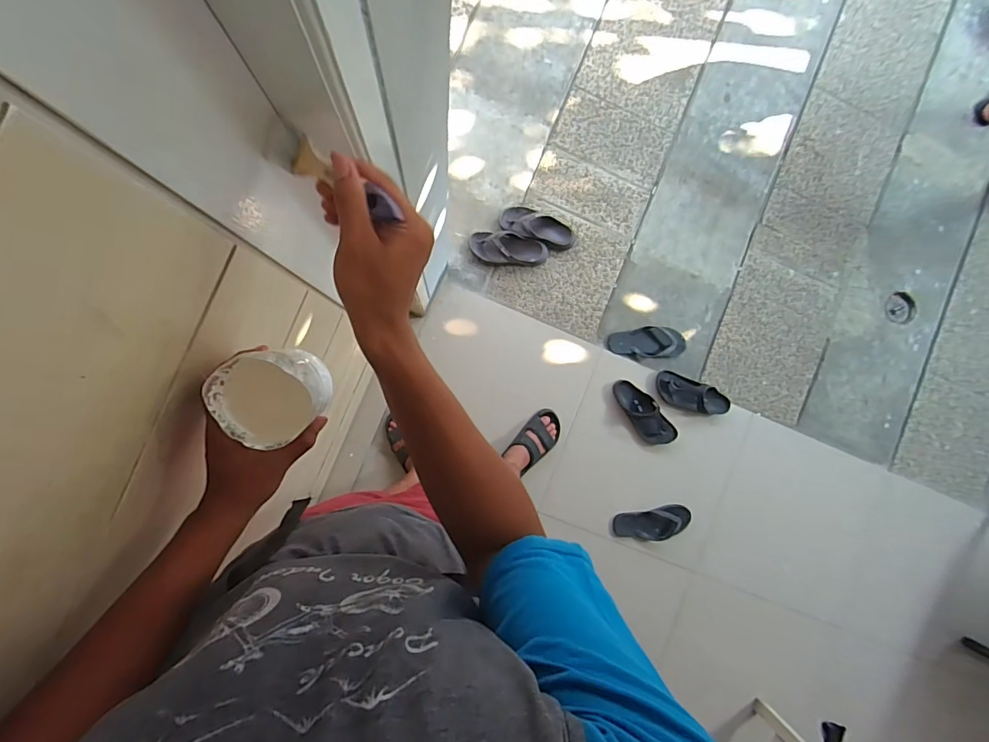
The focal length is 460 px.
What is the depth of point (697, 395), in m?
1.53
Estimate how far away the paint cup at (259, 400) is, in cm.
43.9
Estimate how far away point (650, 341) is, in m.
1.55
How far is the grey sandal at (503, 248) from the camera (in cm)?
153.4
